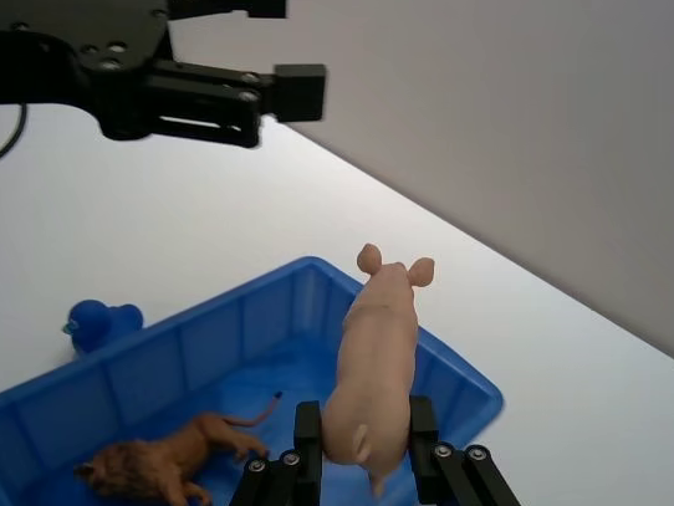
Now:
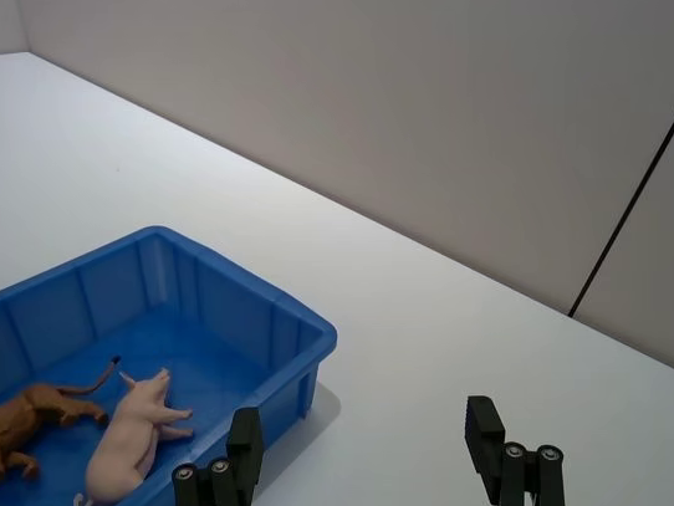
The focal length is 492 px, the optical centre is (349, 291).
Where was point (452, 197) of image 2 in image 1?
[601, 244]
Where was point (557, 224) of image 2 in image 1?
out of view
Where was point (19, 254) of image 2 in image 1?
[167, 262]
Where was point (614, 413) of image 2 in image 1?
out of view
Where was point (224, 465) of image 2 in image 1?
on the gripper
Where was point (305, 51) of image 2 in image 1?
[457, 78]
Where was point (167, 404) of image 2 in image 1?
hidden
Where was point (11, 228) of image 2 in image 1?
[160, 235]
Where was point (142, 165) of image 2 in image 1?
[276, 179]
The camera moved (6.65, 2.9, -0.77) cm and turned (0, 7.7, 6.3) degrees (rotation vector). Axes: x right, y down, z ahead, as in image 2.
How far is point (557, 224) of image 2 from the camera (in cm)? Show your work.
Match in image 1: out of view, so can't triangulate
Depth: about 45.5 cm
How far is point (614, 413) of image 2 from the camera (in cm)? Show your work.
Match in image 1: out of view, so can't triangulate
Depth: about 38.5 cm
